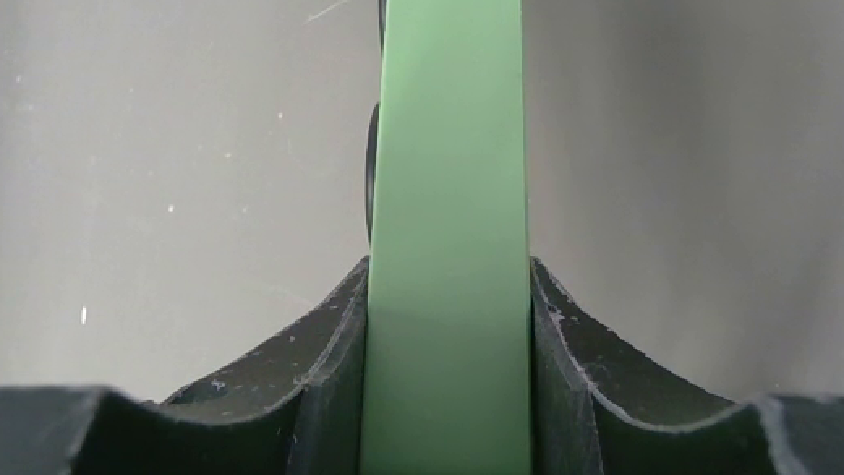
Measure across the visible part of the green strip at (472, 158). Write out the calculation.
Real size ≈ 2.7 cm
Opposite edges: (378, 158), (524, 158)
Apparent size = 524 - 378 = 146 px
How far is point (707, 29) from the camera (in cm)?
19.6
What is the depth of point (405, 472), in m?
0.100
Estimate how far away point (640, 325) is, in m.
0.205
